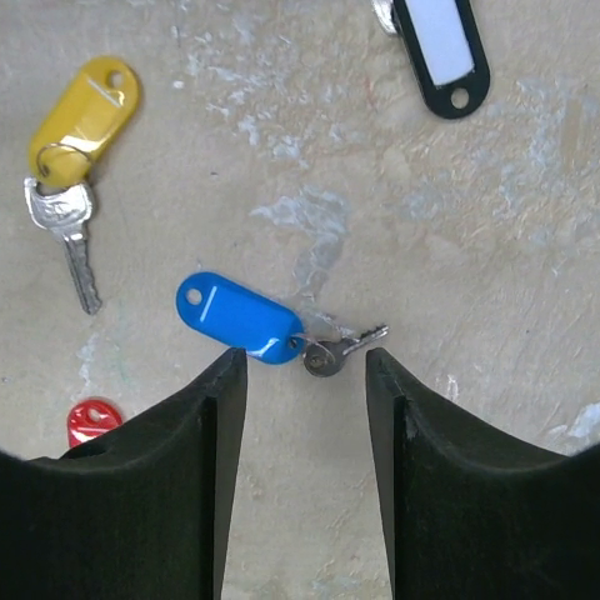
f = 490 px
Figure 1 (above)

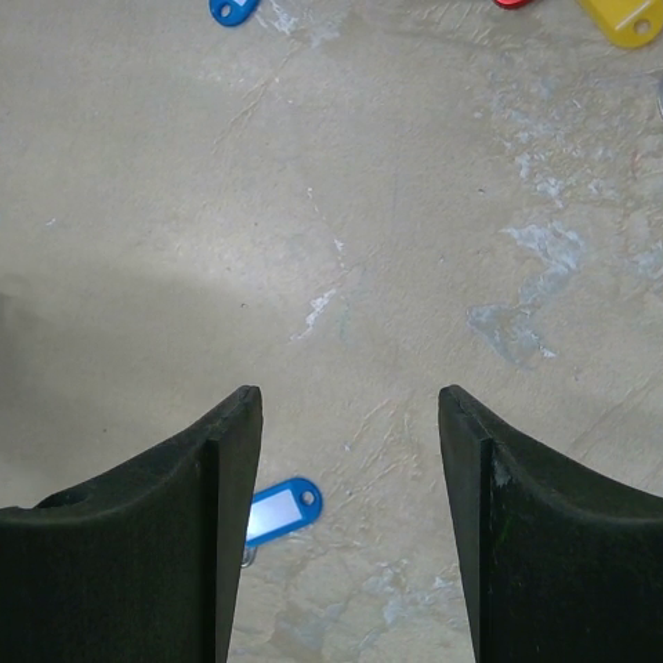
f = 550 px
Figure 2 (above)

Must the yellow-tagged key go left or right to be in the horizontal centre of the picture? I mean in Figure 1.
right
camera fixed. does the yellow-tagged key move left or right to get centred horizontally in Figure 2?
left
